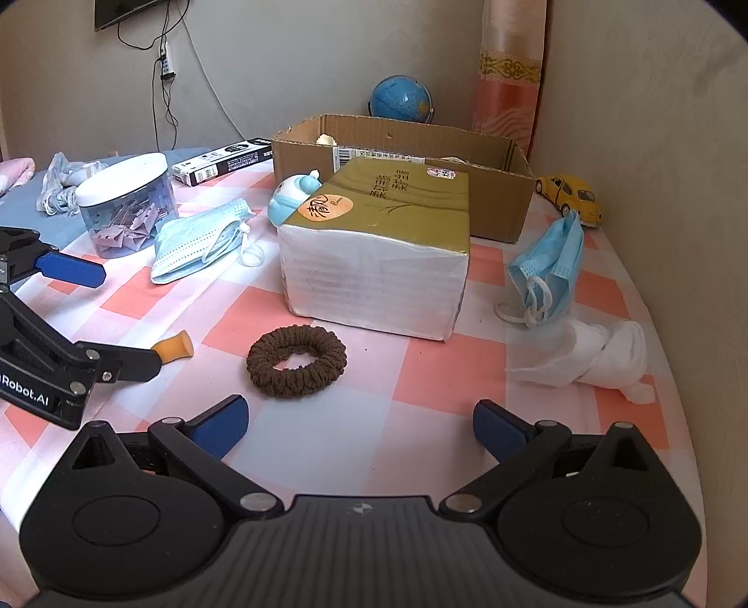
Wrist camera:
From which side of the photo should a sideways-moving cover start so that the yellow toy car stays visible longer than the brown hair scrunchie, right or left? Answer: left
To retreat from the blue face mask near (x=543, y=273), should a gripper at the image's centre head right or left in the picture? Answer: left
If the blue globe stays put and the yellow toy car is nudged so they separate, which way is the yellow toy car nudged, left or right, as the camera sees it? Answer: right
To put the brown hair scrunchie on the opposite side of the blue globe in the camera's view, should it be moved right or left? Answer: right
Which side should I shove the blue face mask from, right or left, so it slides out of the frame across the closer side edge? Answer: left
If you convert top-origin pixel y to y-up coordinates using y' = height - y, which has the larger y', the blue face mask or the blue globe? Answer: the blue globe
